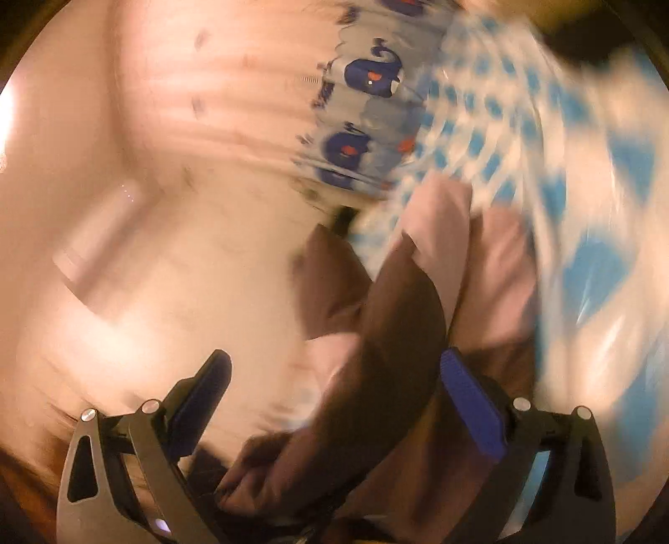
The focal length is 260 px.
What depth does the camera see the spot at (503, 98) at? 26.9 centimetres
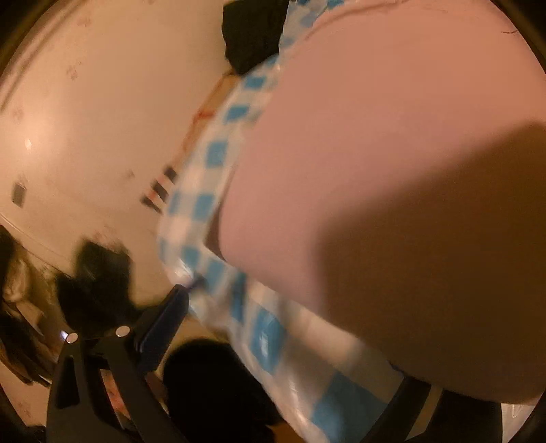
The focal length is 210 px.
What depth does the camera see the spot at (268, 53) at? 52.8 centimetres
